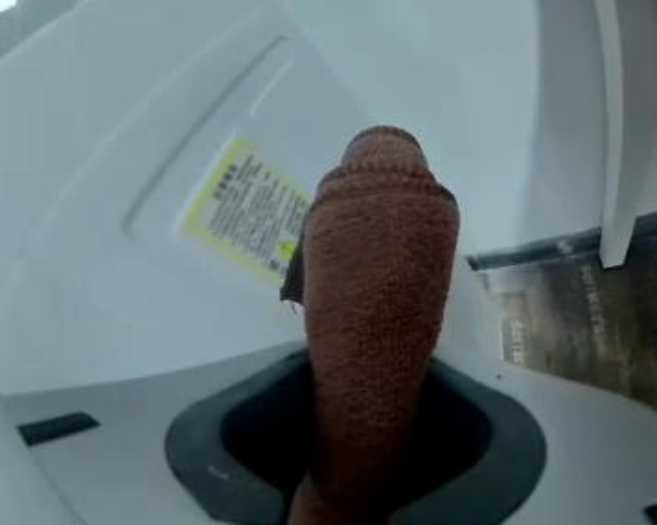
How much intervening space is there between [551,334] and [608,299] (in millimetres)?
160

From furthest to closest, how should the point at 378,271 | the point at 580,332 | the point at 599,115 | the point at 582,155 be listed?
the point at 580,332
the point at 582,155
the point at 599,115
the point at 378,271

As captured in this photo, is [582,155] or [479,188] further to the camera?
[479,188]

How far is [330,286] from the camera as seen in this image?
7.5 centimetres

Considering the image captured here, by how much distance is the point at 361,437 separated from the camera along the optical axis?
3.19 inches

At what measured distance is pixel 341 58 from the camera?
0.310 meters

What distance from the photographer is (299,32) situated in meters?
0.289

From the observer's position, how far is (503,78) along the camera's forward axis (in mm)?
268

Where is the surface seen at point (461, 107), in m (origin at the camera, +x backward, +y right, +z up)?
(-0.328, 0.190, 0.218)

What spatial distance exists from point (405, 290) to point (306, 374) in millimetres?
44

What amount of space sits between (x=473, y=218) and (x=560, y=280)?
12.07 inches

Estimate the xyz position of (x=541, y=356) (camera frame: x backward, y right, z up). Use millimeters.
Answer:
(-546, 489, -244)

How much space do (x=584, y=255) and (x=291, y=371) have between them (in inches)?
30.89

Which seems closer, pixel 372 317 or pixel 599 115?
pixel 372 317

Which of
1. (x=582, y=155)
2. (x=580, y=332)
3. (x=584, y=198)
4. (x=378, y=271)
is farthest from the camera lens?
(x=580, y=332)

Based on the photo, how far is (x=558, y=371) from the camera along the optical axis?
1.667 ft

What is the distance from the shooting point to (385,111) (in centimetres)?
37.0

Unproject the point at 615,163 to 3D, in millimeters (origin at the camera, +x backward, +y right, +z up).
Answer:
(-271, 431, 128)

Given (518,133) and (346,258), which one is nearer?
(346,258)

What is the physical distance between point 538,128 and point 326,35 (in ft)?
1.118

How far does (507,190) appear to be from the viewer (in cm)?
44.2

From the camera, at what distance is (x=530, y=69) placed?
0.796 ft

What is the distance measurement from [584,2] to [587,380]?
2.297 ft
